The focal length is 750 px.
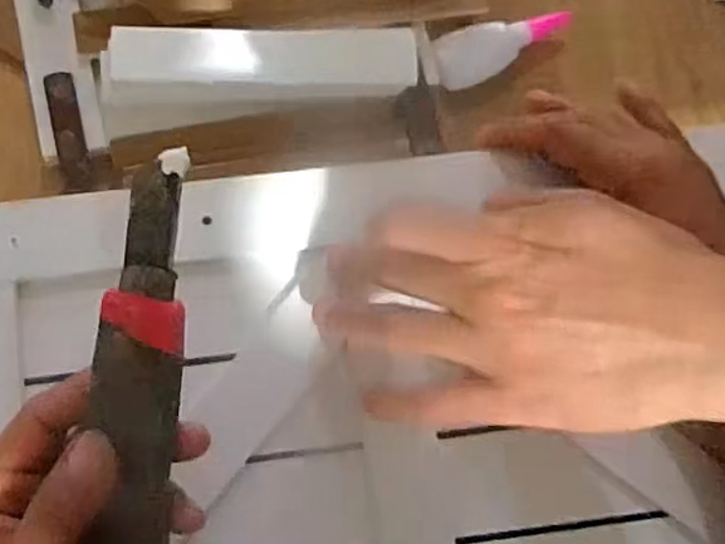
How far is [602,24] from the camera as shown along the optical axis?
596 mm

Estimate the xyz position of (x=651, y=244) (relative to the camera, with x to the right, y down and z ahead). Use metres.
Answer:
(0.100, -0.009, 0.288)

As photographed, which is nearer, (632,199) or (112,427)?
(112,427)

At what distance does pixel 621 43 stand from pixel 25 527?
529 mm

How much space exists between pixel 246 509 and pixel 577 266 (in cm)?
17.7

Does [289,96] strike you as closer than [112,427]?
No

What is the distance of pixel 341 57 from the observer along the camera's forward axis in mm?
488

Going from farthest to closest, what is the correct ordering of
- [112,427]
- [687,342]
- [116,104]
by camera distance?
1. [116,104]
2. [687,342]
3. [112,427]

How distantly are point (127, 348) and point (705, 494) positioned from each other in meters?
0.274

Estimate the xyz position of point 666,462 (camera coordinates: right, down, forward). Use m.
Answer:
(0.139, 0.090, 0.373)

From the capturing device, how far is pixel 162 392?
0.256m

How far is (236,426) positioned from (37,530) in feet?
0.391

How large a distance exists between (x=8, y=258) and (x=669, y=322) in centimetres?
28.0

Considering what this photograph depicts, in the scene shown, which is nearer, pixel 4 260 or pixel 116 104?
pixel 4 260

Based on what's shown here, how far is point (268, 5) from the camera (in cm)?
50.9

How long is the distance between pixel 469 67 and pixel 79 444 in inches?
15.97

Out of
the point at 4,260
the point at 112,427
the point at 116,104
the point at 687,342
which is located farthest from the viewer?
the point at 116,104

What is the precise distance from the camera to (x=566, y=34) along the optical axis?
58.5cm

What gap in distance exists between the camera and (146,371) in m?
0.251

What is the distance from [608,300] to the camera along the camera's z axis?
0.918 ft

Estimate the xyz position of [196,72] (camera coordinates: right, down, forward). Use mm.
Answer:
(-107, -127, 473)

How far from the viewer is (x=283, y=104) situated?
1.618 ft

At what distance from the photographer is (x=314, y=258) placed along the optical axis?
1.205 ft
